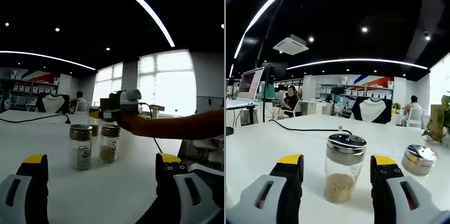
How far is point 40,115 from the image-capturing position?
0.699 meters

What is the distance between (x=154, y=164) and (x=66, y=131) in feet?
1.274

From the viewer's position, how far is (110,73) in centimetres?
384.0

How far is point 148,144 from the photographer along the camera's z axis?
1.272 ft

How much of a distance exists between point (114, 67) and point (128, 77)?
997mm

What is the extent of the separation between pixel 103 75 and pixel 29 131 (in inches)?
165.80

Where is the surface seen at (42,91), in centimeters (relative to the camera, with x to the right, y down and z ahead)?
(-334.1, -102.7, 383.1)

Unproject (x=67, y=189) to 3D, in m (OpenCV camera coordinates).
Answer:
(-0.063, 0.118, 0.103)

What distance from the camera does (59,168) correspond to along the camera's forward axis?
15.2 centimetres

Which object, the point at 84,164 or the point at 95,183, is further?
the point at 84,164

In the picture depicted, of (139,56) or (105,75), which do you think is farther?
(105,75)

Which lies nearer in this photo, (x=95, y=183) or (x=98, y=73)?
(x=95, y=183)

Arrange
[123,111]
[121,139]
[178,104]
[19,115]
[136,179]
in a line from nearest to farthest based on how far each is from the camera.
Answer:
[136,179] → [123,111] → [121,139] → [19,115] → [178,104]

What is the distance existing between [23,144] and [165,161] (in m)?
0.325

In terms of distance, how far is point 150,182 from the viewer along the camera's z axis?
0.144 m

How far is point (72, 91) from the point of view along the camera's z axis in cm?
508.1

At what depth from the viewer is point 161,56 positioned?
2.254 meters

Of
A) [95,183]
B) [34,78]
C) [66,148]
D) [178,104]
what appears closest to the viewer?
[95,183]

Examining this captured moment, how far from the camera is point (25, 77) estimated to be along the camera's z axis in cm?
329.6

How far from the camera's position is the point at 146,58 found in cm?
265.1

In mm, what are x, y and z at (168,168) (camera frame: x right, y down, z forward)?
(54, 53, 71)

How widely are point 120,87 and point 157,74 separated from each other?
55.72 inches

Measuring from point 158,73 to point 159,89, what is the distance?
478 mm
